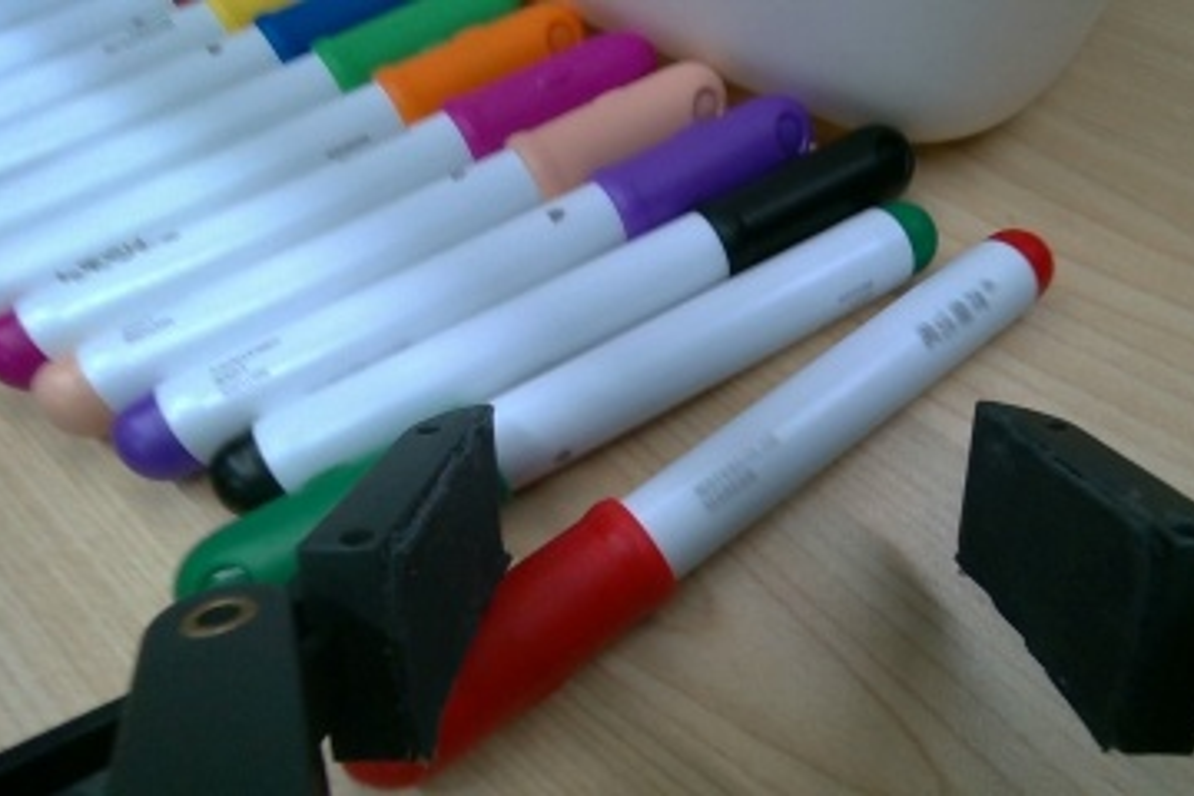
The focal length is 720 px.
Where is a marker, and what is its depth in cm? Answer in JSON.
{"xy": [87, 386], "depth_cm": 11.4}
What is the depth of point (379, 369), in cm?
11.6
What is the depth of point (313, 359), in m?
0.117
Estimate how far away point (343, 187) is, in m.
0.134
